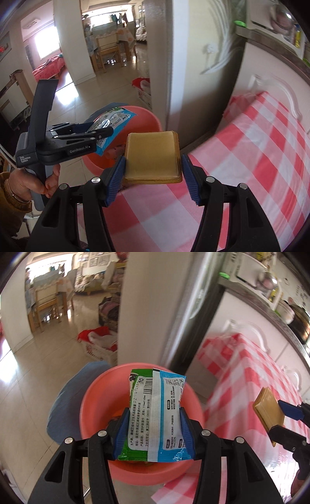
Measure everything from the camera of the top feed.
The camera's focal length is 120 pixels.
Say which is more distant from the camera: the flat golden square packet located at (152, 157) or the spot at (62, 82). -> As for the flat golden square packet located at (152, 157) and the spot at (62, 82), the farther away is the spot at (62, 82).
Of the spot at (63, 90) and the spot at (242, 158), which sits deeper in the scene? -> Depth comparison of the spot at (63, 90) and the spot at (242, 158): the farther is the spot at (63, 90).
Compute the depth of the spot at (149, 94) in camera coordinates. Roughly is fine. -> The spot at (149, 94) lies at roughly 97 cm from the camera.
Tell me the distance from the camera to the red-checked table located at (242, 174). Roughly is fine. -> Along the camera's viewing axis, the red-checked table located at (242, 174) is 13 cm out.
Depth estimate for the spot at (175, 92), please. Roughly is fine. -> Seen from the camera, the spot at (175, 92) lies at a depth of 34 cm.
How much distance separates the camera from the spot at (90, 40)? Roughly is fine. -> From where the picture was taken, the spot at (90, 40) is about 140 cm away.
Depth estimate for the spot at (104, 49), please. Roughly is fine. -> The z-distance from the camera to the spot at (104, 49) is 158 cm.
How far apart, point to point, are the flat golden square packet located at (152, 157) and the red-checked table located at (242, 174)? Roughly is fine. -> The flat golden square packet located at (152, 157) and the red-checked table located at (242, 174) sit about 14 cm from each other.
